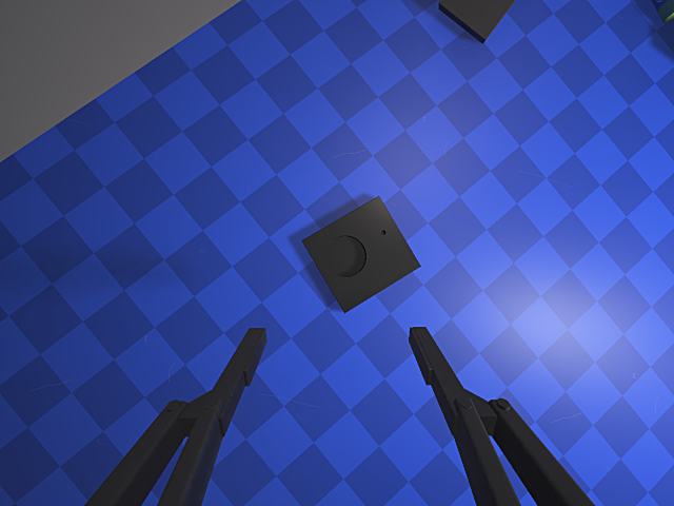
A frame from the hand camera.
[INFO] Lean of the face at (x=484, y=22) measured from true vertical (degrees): 50°
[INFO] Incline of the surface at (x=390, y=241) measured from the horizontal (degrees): 0°
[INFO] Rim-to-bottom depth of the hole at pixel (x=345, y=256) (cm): 0.7cm
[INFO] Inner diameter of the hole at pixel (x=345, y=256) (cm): 4.1cm
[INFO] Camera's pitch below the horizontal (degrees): 84°
